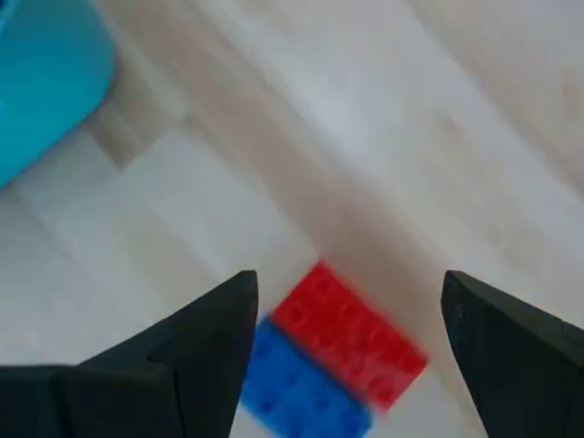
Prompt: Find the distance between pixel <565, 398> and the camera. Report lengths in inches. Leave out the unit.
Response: 2.3

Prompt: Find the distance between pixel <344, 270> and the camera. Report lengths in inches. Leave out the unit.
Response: 7.2

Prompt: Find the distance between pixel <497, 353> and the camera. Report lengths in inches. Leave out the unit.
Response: 3.0

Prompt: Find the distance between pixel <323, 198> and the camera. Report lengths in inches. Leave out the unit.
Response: 7.2

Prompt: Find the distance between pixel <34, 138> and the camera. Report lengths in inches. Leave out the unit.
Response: 6.2

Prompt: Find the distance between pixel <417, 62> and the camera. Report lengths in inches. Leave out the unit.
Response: 7.2

